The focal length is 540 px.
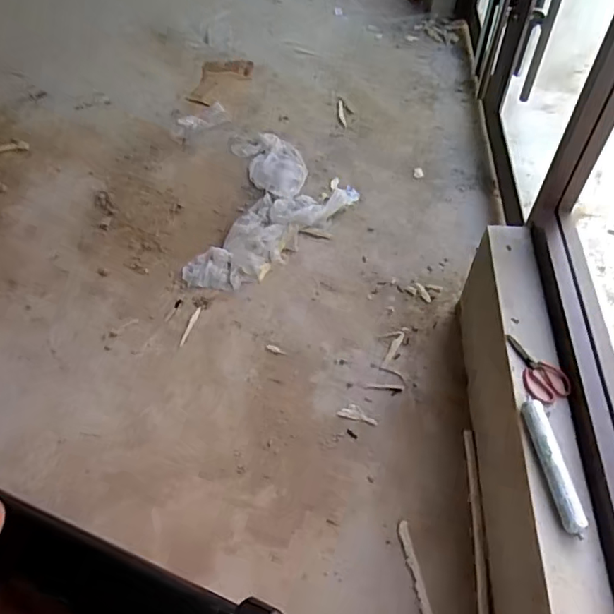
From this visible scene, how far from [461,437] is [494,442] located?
17.3 centimetres

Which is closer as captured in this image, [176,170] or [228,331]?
[228,331]

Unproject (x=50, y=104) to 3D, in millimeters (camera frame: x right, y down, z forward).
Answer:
(-1068, -842, 2263)

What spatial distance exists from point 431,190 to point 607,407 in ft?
3.702

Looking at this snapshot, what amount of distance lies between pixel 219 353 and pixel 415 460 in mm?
670

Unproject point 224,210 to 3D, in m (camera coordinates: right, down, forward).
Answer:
(-0.305, -0.357, 2.015)

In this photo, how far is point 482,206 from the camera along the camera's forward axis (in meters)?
1.993

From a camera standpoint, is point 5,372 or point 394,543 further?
point 5,372

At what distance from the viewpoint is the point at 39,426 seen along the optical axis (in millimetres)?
1589

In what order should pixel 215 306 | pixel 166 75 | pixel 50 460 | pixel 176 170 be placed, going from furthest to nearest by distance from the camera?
pixel 166 75, pixel 176 170, pixel 215 306, pixel 50 460

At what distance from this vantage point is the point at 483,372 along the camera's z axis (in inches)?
59.47

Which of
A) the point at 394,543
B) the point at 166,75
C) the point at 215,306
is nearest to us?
the point at 394,543

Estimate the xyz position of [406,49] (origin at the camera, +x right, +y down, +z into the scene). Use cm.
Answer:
(45.1, -117.2, 247.0)

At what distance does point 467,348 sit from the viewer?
164.4 cm

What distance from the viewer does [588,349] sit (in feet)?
3.958

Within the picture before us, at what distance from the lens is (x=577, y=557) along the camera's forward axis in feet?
3.331

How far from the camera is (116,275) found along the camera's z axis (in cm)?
187.4

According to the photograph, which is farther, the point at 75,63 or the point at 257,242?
the point at 75,63

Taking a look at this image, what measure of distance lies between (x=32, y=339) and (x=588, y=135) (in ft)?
5.461

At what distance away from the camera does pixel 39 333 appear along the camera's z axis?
173.8 cm

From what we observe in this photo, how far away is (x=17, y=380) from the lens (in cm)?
164.1

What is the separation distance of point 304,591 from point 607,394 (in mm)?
847

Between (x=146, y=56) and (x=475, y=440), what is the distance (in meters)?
2.036
